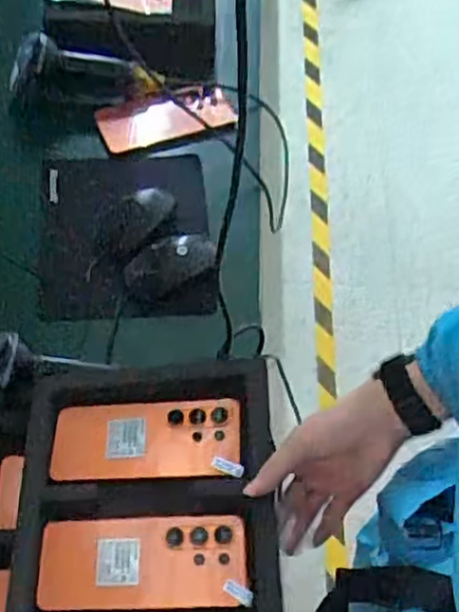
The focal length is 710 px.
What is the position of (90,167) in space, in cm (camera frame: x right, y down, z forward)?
(-16.7, -16.2, 88.1)

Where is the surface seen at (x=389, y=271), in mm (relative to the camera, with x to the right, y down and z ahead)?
(361, -71, 1689)

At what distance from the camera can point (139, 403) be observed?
2.096ft

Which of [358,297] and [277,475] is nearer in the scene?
[277,475]

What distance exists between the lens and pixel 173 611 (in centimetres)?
51.9

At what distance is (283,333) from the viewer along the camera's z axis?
1.645 meters

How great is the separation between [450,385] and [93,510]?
30.3 cm

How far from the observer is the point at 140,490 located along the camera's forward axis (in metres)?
0.590

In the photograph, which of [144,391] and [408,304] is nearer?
[144,391]

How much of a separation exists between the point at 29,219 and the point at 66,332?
0.428 ft

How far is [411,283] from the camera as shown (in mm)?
1714

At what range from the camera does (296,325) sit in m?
1.657

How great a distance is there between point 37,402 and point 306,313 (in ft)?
3.475

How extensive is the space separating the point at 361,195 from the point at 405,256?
0.181 m

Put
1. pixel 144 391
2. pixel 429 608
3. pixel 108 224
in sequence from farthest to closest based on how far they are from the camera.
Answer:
pixel 108 224 → pixel 144 391 → pixel 429 608

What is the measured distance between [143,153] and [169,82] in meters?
0.098

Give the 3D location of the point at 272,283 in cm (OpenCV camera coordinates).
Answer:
(9.2, -4.3, 158.4)

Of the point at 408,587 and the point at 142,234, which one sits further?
the point at 142,234

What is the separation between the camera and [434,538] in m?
0.490

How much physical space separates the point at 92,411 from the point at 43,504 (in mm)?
100

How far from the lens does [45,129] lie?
3.168 ft

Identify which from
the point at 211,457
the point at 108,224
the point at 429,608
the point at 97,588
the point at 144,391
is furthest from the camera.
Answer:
the point at 108,224

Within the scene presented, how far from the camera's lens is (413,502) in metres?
0.513
